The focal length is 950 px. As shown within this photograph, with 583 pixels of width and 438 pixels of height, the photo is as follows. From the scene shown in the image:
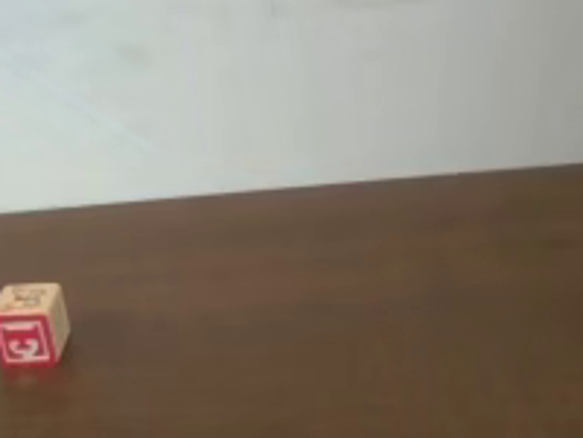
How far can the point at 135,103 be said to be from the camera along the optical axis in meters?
0.601

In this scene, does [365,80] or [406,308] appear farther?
[365,80]

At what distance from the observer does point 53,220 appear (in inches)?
24.07

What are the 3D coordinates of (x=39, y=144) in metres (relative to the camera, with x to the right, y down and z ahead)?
(-0.165, -0.049, 0.609)

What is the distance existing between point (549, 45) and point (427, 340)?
0.762 feet

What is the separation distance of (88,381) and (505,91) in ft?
1.053

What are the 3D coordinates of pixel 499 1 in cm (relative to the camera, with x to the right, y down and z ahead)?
(11.8, -12.5, 58.3)

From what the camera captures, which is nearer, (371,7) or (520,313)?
(520,313)

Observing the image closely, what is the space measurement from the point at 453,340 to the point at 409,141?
200mm

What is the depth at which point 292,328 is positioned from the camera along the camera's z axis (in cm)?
46.9

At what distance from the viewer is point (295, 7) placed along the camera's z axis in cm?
57.9

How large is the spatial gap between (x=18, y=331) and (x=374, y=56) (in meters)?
0.280

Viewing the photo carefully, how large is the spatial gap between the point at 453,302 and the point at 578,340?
6.5cm

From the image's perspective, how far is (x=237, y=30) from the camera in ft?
1.914

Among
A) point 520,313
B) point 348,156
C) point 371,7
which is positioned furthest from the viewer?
point 348,156

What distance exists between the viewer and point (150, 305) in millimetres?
500

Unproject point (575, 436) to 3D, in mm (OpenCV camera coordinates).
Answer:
(110, 86, 382)

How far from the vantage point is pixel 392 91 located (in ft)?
1.983

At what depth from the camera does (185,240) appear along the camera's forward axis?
56.9cm

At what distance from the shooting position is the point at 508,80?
1.985ft

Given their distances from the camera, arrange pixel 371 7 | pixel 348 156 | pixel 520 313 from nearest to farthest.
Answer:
1. pixel 520 313
2. pixel 371 7
3. pixel 348 156

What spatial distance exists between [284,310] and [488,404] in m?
0.122

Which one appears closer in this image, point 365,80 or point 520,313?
point 520,313
